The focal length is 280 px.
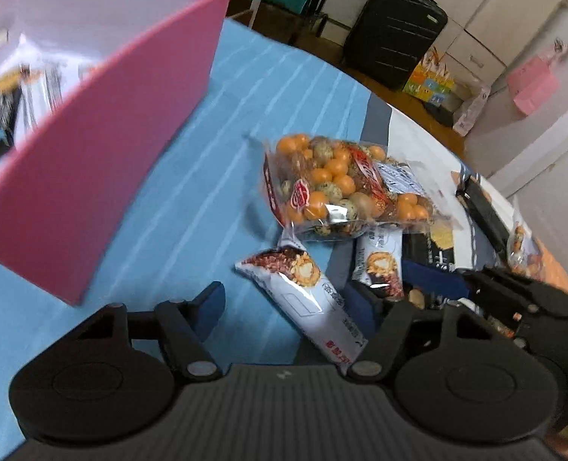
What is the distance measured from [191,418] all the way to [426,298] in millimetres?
192

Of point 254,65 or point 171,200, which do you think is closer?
point 171,200

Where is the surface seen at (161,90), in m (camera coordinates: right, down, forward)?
(-0.069, -0.078, 0.134)

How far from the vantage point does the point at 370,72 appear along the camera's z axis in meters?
1.213

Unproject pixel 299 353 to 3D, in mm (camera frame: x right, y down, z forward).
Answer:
(10, 75, 161)

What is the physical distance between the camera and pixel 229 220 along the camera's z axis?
0.609ft

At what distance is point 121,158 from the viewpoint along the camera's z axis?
0.126 m

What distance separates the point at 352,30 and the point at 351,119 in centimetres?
121.2

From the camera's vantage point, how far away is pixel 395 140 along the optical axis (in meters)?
0.293

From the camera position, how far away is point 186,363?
0.061 meters

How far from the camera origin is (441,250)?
0.215m

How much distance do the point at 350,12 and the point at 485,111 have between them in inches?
36.39

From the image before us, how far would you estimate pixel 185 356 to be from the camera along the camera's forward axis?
0.064 meters

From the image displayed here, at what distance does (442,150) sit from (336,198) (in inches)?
10.19

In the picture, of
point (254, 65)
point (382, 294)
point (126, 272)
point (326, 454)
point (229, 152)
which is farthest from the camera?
point (254, 65)

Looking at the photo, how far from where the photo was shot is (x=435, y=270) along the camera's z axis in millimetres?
170

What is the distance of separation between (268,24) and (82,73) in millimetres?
1284

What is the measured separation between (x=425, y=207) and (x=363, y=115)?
0.140m

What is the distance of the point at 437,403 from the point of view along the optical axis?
0.044 metres

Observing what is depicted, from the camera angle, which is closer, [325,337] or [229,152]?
[325,337]

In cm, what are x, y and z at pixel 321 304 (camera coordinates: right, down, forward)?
(2.1, 4.1, 15.2)

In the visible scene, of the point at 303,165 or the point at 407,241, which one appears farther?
the point at 407,241

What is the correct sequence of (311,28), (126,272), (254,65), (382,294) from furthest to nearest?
(311,28), (254,65), (382,294), (126,272)
